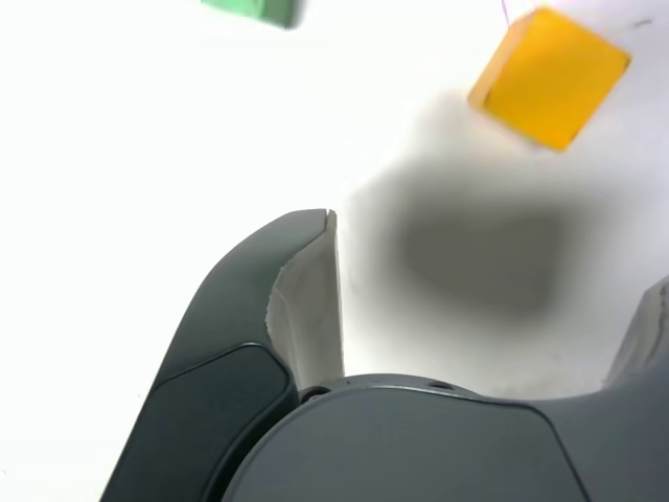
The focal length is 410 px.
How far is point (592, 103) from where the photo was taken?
0.515ft

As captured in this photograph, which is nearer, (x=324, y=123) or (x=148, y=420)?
(x=148, y=420)

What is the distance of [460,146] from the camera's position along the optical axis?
207 mm

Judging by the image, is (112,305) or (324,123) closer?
(324,123)

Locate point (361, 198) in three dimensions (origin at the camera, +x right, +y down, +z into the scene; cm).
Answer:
(1.6, -2.9, 22.4)

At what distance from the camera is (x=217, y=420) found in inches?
2.46

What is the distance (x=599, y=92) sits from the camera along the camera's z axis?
155 millimetres

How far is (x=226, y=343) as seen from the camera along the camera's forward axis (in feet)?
0.244

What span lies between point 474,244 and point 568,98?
0.088 m

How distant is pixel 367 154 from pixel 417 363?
0.444ft

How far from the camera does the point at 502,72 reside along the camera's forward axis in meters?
0.157

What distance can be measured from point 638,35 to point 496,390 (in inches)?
8.01

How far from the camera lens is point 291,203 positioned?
23.1cm

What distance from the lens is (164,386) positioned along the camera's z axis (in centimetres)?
6.9

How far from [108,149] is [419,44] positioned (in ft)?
0.592

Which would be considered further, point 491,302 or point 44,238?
point 44,238

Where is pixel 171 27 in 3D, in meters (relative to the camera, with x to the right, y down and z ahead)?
(-0.081, -0.113, 0.205)

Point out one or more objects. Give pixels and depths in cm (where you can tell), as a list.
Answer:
- green cube [252,12]
- yellow cube [551,76]: 15.5 cm
